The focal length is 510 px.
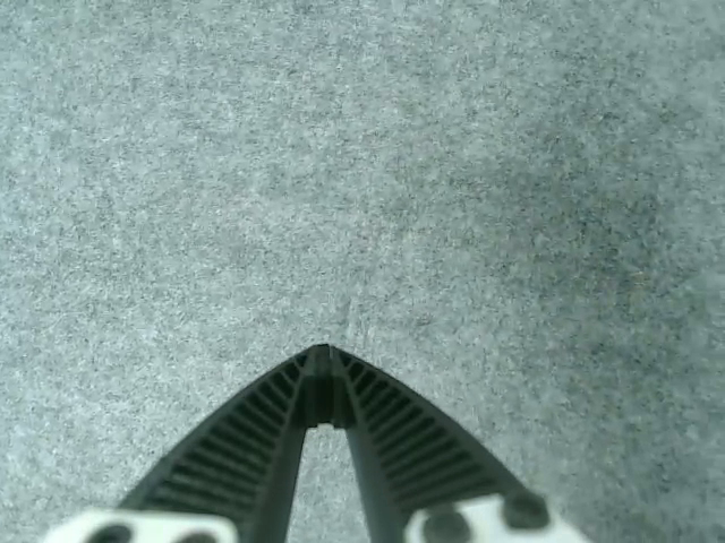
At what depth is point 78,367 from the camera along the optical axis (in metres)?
0.296

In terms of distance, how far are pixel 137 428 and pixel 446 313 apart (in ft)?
0.611

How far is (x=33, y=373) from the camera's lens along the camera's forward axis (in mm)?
298

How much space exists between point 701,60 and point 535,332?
169mm

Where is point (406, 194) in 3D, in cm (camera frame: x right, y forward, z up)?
(2.5, 28.0, 4.3)

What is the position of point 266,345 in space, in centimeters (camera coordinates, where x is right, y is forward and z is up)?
(-5.2, 28.6, -4.1)

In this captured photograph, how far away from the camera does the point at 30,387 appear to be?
298mm

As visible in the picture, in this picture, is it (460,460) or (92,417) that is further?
(92,417)

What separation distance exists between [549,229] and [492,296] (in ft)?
0.156

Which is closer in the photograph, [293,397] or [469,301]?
[293,397]

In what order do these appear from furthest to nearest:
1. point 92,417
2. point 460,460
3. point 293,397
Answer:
point 92,417
point 293,397
point 460,460

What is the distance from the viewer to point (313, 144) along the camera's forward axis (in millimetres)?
287

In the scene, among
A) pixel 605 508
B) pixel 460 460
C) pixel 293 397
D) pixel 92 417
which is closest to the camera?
pixel 460 460

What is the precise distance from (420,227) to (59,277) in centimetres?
21.1

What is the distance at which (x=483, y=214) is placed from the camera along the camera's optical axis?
27.7 cm

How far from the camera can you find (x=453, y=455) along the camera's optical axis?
0.296 ft

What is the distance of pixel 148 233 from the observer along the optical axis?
0.965 feet

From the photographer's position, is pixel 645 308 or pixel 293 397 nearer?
pixel 293 397

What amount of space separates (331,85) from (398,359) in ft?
0.515

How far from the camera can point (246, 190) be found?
28.9 centimetres

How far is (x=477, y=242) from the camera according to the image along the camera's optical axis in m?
0.277

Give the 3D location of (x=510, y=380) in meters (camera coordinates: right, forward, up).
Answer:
(0.080, 0.274, -0.058)

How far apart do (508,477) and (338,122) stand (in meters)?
0.237
